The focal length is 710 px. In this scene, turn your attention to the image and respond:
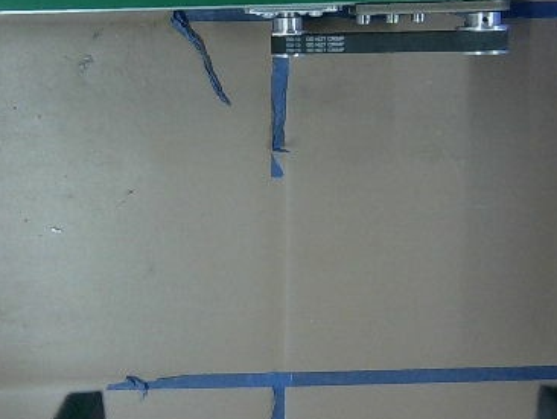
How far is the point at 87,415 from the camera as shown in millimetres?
136

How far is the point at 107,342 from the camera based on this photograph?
0.472 meters

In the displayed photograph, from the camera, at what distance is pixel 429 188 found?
0.456m

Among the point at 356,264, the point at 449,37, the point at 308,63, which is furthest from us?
the point at 356,264

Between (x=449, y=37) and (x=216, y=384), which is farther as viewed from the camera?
(x=216, y=384)

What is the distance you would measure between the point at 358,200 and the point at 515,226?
104mm

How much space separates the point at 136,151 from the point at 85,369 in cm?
15.1

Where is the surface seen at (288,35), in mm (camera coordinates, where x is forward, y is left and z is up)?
(380, -5, 94)

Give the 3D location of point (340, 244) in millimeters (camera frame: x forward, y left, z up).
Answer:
(463, -40, -22)

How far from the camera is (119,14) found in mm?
417

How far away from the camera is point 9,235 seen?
0.450m

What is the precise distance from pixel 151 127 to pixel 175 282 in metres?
0.103

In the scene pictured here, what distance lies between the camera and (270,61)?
1.407 ft

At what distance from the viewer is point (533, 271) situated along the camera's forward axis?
1.557 ft

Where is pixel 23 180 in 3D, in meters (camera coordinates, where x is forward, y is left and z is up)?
(0.441, 0.160, 0.018)

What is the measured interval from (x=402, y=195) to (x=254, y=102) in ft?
0.367

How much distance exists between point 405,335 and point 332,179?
0.389 ft

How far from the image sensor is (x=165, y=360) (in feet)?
1.567

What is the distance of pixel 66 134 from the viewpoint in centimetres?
43.4

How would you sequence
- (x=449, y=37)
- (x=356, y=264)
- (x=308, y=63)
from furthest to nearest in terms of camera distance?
1. (x=356, y=264)
2. (x=308, y=63)
3. (x=449, y=37)

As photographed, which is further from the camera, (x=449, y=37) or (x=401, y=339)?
(x=401, y=339)

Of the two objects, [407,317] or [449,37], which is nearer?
[449,37]

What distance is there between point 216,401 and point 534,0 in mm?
329
